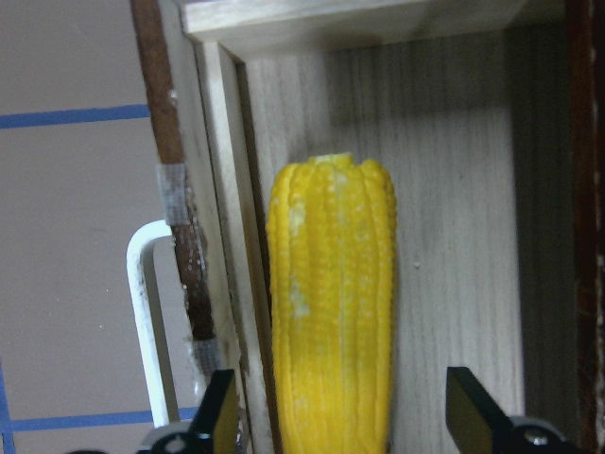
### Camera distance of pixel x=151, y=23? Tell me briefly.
About 13.7 centimeters.

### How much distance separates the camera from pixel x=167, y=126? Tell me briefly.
About 14.3 centimeters from the camera.

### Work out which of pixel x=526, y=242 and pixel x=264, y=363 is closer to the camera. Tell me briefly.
Closer: pixel x=264, y=363

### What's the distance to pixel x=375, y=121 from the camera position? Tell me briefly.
Somewhere near 21.6 centimeters.

